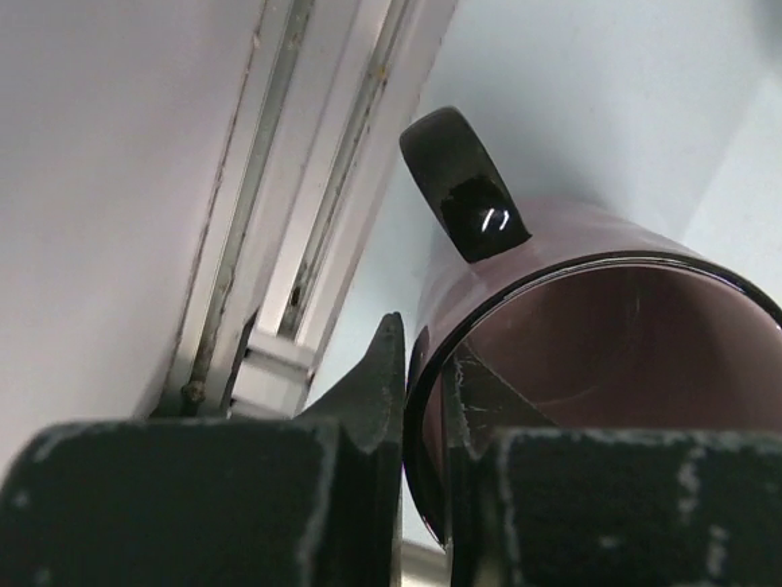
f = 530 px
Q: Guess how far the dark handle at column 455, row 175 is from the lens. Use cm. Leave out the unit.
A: 10.4
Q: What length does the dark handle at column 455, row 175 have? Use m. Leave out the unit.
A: 0.033
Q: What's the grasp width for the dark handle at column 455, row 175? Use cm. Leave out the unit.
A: 1.5
